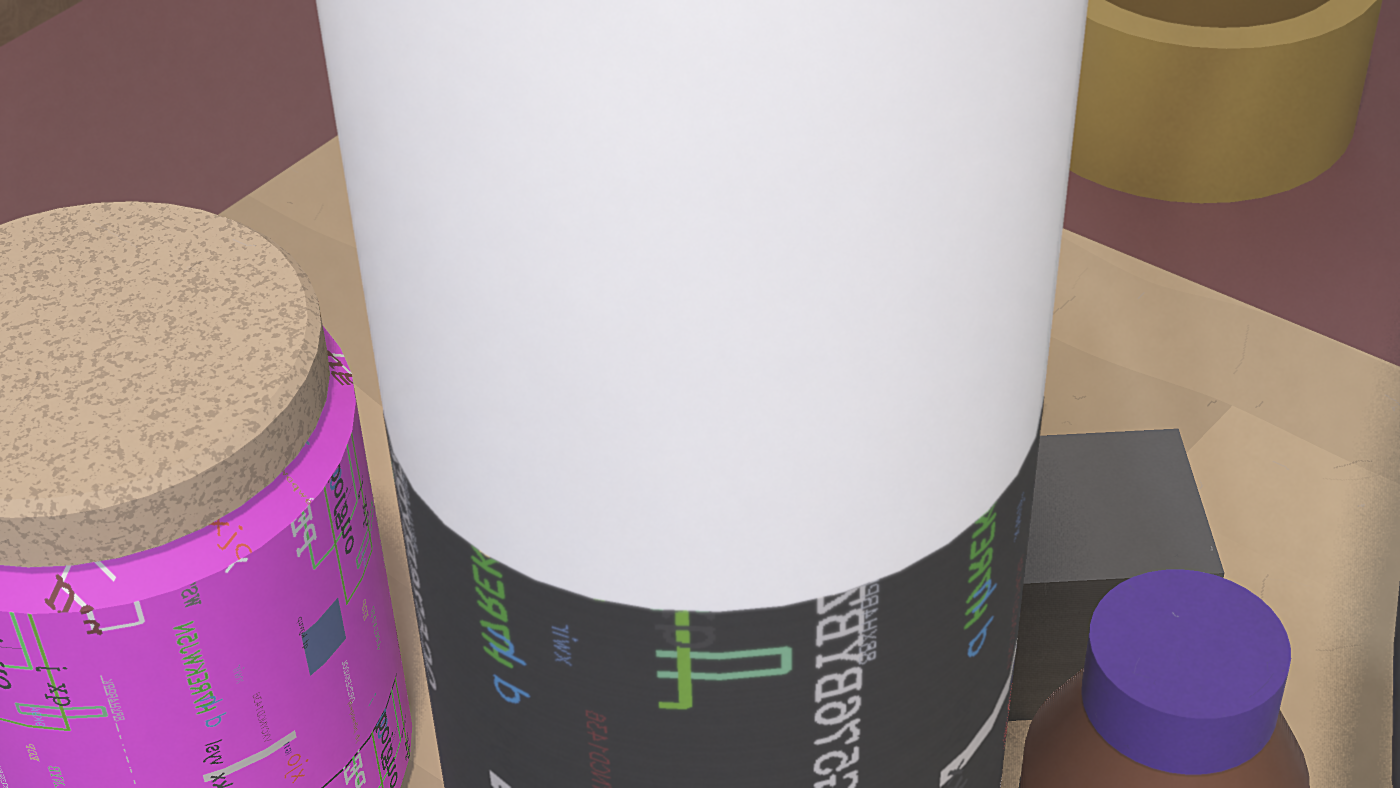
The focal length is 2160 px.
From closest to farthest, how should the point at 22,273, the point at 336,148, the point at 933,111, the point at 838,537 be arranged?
the point at 933,111
the point at 838,537
the point at 22,273
the point at 336,148

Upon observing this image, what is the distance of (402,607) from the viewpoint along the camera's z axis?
18.43 inches

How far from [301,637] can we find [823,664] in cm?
13.4

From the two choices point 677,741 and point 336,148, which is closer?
point 677,741

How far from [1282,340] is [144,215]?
0.281 metres

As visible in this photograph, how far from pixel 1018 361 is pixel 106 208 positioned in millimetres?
197

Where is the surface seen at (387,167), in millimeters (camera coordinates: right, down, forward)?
(-34, -24, 233)

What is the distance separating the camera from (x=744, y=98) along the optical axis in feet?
0.683

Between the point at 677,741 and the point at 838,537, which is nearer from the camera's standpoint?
the point at 838,537

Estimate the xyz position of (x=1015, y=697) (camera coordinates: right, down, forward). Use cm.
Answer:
(6.4, 6.1, 43.6)

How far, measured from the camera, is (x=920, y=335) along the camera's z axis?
23.7cm

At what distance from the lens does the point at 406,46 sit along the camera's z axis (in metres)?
0.217

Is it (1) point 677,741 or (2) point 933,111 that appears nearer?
(2) point 933,111

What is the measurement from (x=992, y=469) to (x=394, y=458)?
0.077 m

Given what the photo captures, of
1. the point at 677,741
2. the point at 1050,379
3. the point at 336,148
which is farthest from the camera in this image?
the point at 336,148

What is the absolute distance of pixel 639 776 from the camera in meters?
0.279

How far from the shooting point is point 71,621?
0.343 m

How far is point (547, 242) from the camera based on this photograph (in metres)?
0.223

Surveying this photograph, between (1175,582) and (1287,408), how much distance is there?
187mm

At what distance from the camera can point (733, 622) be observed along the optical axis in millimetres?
258

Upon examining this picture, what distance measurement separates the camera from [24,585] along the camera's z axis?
34.2 centimetres

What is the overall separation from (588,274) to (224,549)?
0.145 meters

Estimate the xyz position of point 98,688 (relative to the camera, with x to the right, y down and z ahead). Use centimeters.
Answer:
(-9.9, 4.8, 35.4)
